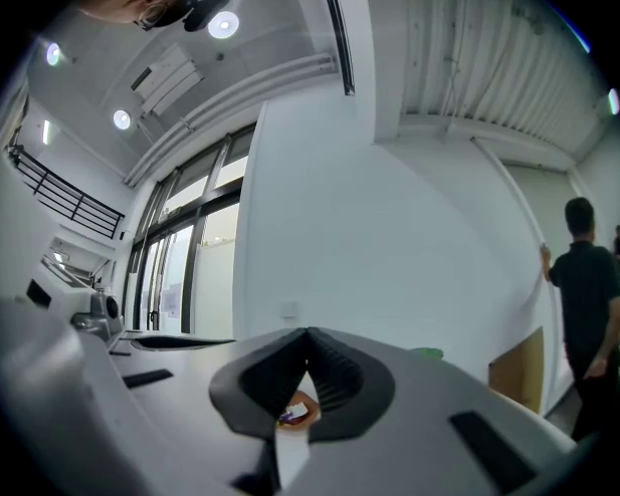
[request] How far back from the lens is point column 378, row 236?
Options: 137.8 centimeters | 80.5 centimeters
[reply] 80.5 centimeters
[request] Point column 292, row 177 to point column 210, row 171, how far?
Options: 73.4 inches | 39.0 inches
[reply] 73.4 inches
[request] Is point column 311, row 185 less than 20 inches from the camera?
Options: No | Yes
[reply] No
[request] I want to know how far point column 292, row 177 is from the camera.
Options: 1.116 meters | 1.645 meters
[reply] 1.116 meters
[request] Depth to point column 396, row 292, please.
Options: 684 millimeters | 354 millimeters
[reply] 684 millimeters
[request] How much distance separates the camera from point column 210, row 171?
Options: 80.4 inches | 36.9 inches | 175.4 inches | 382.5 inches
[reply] 80.4 inches
